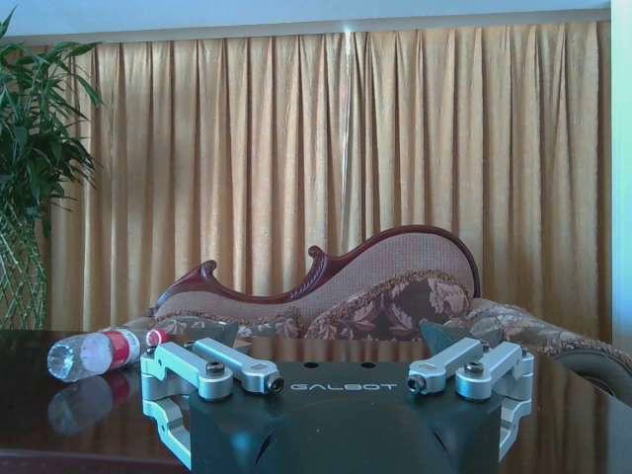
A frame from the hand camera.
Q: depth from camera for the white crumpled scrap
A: I don't see the white crumpled scrap anywhere in the frame.
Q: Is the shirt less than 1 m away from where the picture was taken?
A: No shirt in view, so I can't say.
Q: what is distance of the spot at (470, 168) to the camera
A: Its depth is about 2.46 m.
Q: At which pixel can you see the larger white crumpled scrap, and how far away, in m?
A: I don't see a larger white crumpled scrap.
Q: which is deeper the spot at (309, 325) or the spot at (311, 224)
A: The spot at (311, 224) is further.
